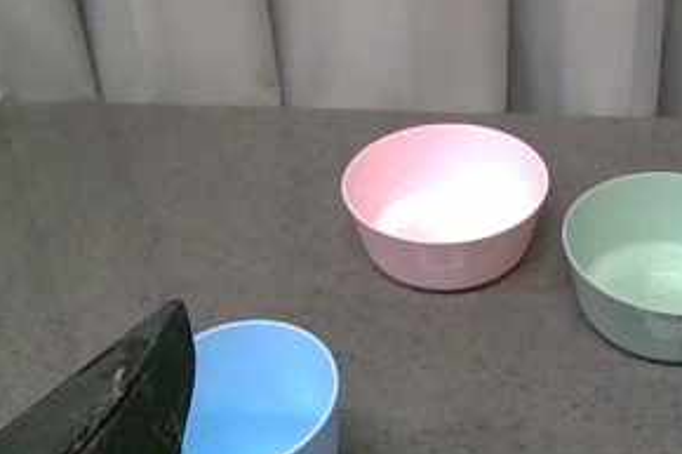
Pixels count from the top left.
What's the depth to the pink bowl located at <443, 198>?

Around 60.1 cm.

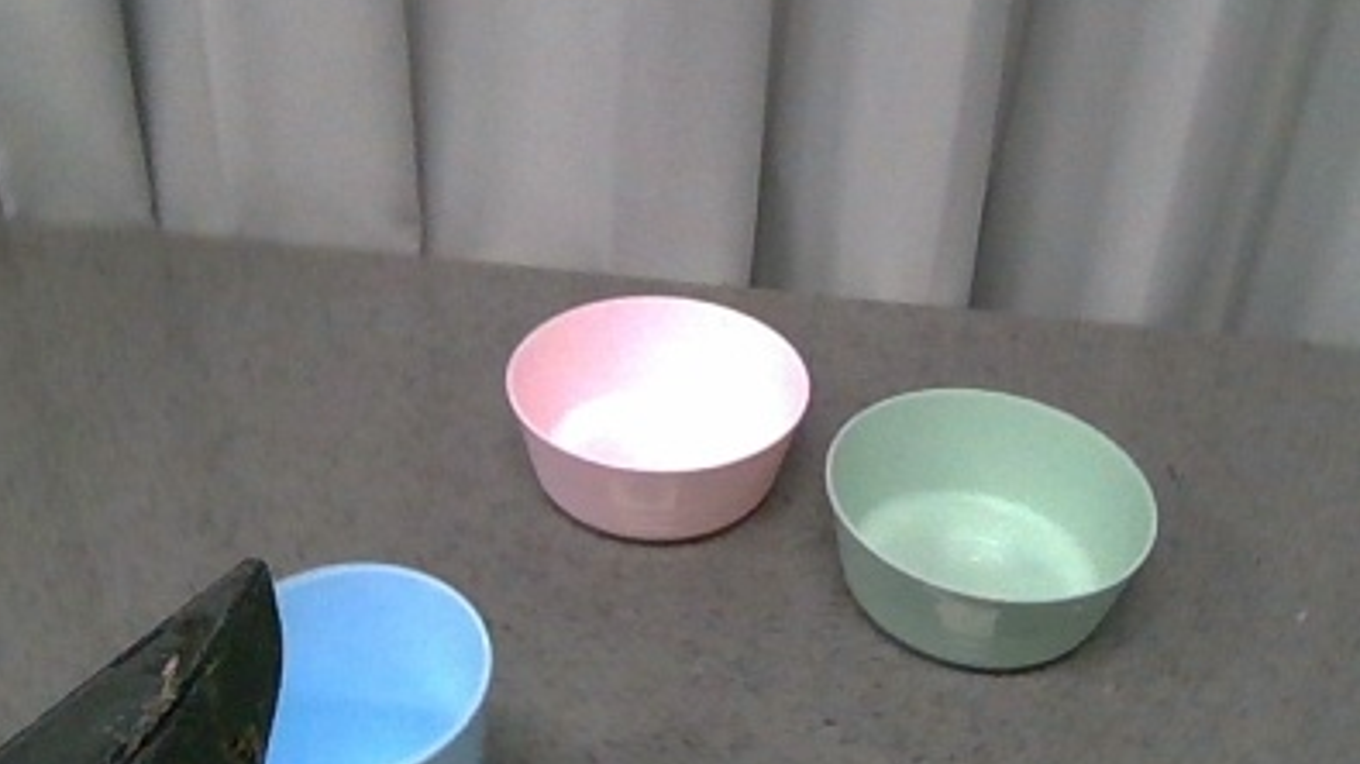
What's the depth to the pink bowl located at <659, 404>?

Around 60.0 cm.

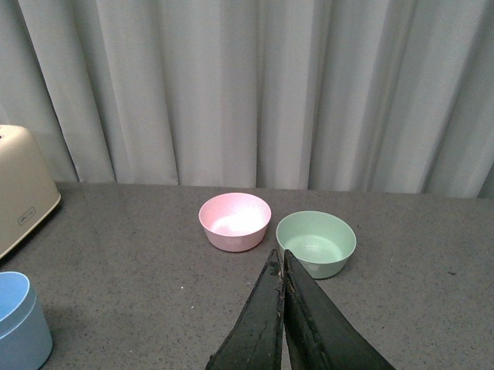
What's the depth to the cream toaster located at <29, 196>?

Around 52.6 cm.

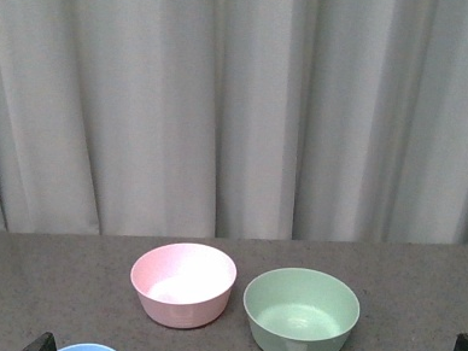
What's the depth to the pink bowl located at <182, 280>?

Around 60.4 cm.

